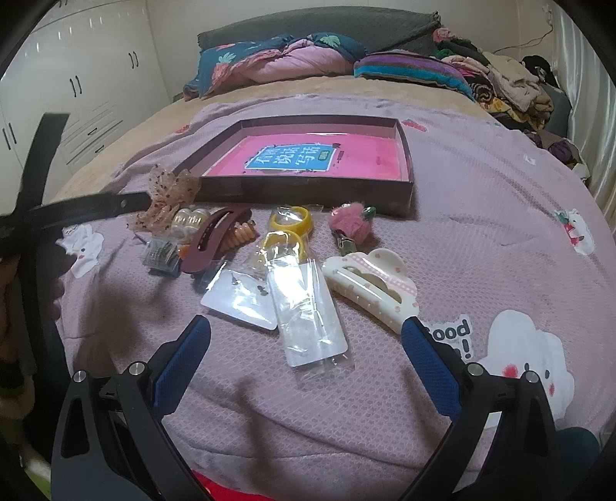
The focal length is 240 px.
Compute the depth of pixel (111, 276) in camera coordinates. I need it in millimeters.
214 mm
Kindly provide the distance between pixel (213, 329) and pixel (282, 61). I need it in millimeters.
1373 mm
Camera distance of pixel (131, 167)? I need it in millimeters.
380 mm
